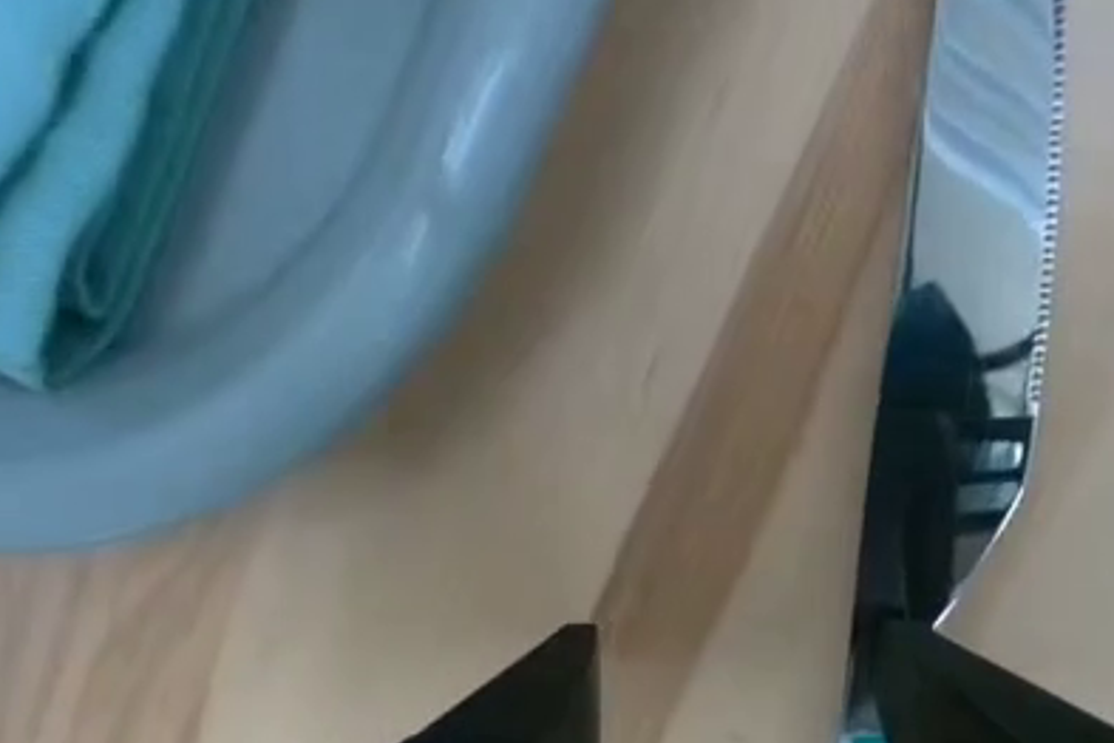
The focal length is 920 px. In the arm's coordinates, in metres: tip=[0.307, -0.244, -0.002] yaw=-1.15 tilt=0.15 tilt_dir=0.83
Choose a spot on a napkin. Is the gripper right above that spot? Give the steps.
Napkin: at (32, 89)
Going straight down, the gripper lands at: (749, 635)
Offset right in the image ≈ -0.073 m
Offset up in the image ≈ 0.064 m
Image right, in the arm's axes = (cos(yaw), sin(yaw)) = (cos(-1.15), sin(-1.15)) = (0.408, -0.913)
Image up, in the arm's axes = (-sin(yaw), cos(yaw)) = (0.913, 0.408)
Move = offset right × image right + offset up × image up = -0.073 × (0.408, -0.913) + 0.064 × (0.913, 0.408) = (0.029, 0.093) m
Goal = tip + move = (0.307, -0.244) + (0.029, 0.093) = (0.336, -0.151) m
Length of the move = √(0.029² + 0.093²) = 0.097 m
Lined up (within 0.02 m)? 0.097 ≥ 0.02, so no
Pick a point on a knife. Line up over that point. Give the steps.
Knife: at (979, 265)
Going straight down, the gripper lands at: (749, 635)
Offset right in the image ≈ 0.024 m
Offset up in the image ≈ 0.047 m
Image right, in the arm's axes = (cos(yaw), sin(yaw)) = (cos(-1.15), sin(-1.15)) = (0.408, -0.913)
Image up, in the arm's axes = (-sin(yaw), cos(yaw)) = (0.913, 0.408)
Move = offset right × image right + offset up × image up = 0.024 × (0.408, -0.913) + 0.047 × (0.913, 0.408) = (0.053, -0.003) m
Goal = tip + move = (0.307, -0.244) + (0.053, -0.003) = (0.360, -0.247) m
Length of the move = √(0.053² + (-0.003)²) = 0.053 m
Already lined up (within 0.02 m)? 0.053 ≥ 0.02, so no
